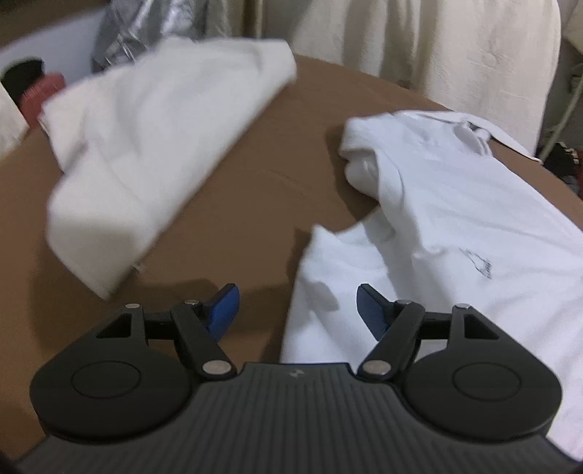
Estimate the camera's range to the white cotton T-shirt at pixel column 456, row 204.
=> 26.7cm
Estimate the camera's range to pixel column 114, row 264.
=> 16.5cm
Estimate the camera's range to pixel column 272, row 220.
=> 23.7cm
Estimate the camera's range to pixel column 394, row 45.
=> 54.6cm
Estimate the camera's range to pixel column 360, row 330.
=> 18.0cm
